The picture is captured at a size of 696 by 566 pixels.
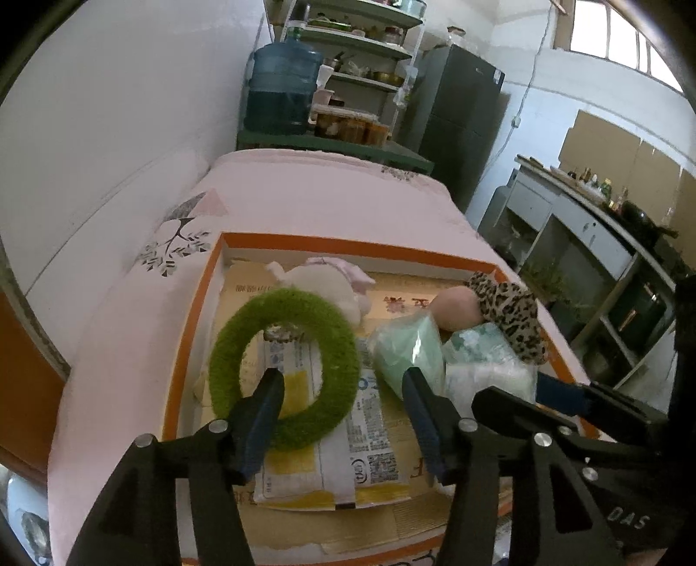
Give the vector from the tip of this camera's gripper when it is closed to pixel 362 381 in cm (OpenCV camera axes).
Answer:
(1.0, 0.9, 1.6)

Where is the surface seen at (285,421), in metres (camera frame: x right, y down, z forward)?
(-0.027, 0.053, 0.111)

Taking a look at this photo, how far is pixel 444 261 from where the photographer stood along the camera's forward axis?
26.2 centimetres

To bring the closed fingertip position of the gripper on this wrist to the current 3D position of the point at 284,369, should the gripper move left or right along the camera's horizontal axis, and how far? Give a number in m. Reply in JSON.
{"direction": "left", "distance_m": 0.034}

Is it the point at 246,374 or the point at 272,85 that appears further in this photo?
the point at 272,85

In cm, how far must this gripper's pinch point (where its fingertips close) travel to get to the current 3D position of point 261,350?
6.0

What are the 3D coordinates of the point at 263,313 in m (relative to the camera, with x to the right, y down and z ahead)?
(-0.036, 0.004, 0.115)

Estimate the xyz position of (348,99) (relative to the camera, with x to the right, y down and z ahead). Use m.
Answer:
(0.027, -1.653, 1.702)

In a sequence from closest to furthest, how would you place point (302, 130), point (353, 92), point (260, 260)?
point (260, 260)
point (302, 130)
point (353, 92)

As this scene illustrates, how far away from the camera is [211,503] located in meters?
0.045

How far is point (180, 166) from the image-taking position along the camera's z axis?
0.324 m

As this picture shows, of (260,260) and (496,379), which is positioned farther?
(260,260)

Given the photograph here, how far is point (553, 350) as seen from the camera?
195mm

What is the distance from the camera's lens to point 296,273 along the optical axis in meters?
0.148

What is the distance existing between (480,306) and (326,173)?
40.0 cm

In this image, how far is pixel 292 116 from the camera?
828 millimetres

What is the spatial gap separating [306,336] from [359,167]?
49.5 centimetres

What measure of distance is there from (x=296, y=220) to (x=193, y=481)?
302 millimetres

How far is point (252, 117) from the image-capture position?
0.790 metres

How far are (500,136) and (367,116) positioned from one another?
65.09 inches

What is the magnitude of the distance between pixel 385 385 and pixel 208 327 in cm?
12.4

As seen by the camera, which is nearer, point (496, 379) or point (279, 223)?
point (496, 379)

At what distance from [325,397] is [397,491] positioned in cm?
6.4

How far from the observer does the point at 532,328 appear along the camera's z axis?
17.0cm

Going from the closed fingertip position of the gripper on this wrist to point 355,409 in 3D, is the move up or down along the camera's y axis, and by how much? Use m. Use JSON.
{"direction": "down", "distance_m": 0.020}

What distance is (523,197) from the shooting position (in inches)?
44.78

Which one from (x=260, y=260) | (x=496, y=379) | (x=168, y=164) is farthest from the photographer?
(x=168, y=164)
